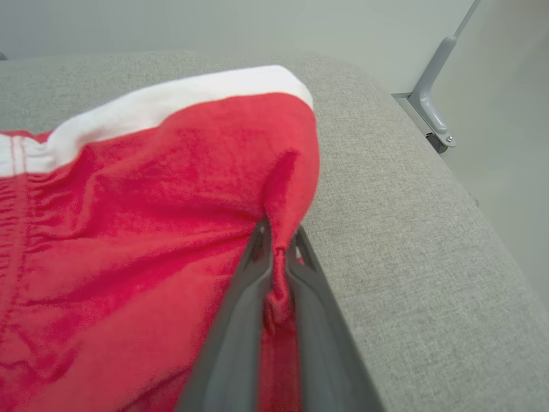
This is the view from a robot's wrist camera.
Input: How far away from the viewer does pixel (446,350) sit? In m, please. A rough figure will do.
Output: 0.15 metres
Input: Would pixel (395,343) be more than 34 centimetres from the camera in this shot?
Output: no
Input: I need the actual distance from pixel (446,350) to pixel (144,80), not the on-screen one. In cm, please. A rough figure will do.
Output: 27 centimetres
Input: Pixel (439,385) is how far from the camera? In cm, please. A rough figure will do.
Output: 14 centimetres
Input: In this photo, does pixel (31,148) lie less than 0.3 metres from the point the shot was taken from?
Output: yes
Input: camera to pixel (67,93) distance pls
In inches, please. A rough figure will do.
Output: 8 inches
